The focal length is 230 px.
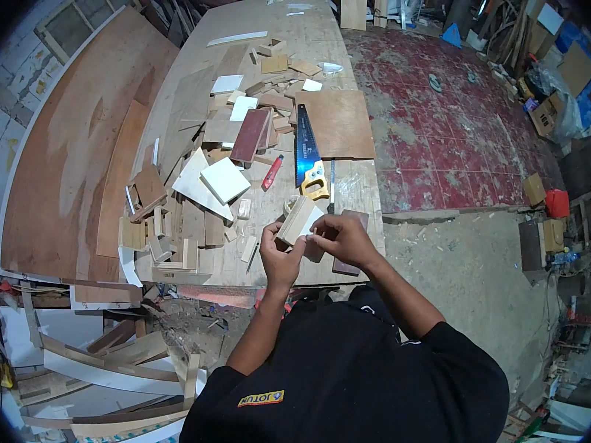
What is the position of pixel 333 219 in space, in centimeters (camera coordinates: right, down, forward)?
(6.7, -0.4, 39.9)

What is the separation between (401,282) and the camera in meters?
0.386

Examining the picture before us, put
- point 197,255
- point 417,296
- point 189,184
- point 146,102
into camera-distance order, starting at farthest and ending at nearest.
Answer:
point 146,102 > point 189,184 > point 197,255 > point 417,296

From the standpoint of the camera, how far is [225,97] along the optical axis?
0.951 m

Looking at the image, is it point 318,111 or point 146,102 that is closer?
point 318,111

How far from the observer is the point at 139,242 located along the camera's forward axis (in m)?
0.760

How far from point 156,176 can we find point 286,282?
2.486 ft

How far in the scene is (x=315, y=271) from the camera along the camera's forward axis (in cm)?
75.3

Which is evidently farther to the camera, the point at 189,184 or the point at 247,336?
the point at 189,184

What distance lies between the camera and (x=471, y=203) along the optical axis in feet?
4.439

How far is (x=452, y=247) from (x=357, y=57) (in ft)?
6.251

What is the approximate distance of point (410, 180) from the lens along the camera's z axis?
142.6cm

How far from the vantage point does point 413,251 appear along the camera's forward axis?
1.427 meters

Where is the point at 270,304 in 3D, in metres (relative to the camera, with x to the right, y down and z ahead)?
(-0.048, 0.156, 0.409)

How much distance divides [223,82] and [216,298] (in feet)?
3.420

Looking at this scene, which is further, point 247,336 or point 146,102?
point 146,102

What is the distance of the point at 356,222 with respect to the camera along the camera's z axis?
0.390m

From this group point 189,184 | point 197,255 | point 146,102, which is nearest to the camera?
point 197,255

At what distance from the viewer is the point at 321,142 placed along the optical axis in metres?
0.830

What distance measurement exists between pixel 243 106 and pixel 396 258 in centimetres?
130.7

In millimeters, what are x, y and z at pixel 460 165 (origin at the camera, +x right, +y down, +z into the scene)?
(1301, -457, 1412)

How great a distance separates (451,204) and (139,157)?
1.980 meters

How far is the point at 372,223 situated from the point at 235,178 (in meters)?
0.515
